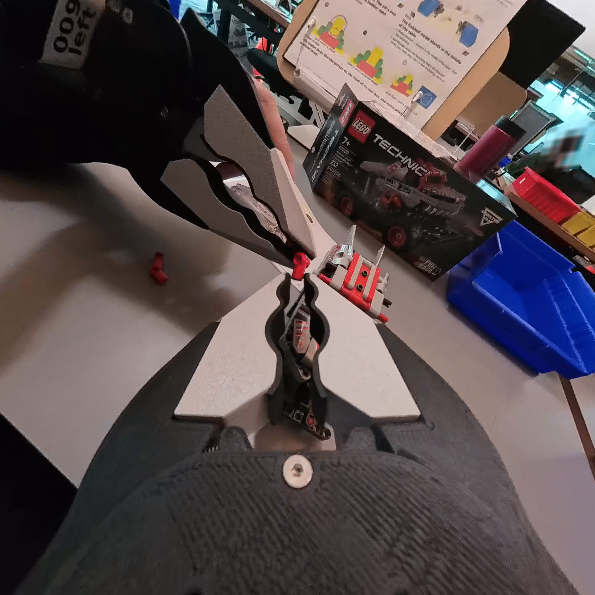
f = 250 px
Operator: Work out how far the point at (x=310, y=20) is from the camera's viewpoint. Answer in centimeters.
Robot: From the lens, the point at (x=310, y=20) is about 44.1 cm away.
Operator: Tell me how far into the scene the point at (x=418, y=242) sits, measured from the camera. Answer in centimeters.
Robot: In this image, the depth of the point at (x=418, y=242) is roughly 40.0 cm.
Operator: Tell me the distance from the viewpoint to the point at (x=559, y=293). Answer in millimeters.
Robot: From the viewpoint of this photo, the point at (x=559, y=293) is 484 mm away.
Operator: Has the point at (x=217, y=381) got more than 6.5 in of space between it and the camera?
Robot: no
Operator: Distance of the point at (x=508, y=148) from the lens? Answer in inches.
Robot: The depth of the point at (x=508, y=148) is 18.3 in.
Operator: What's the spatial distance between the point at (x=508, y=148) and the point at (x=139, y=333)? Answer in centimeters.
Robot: The actual distance between the point at (x=508, y=148) and the point at (x=139, y=333) is close to 65.5 cm.
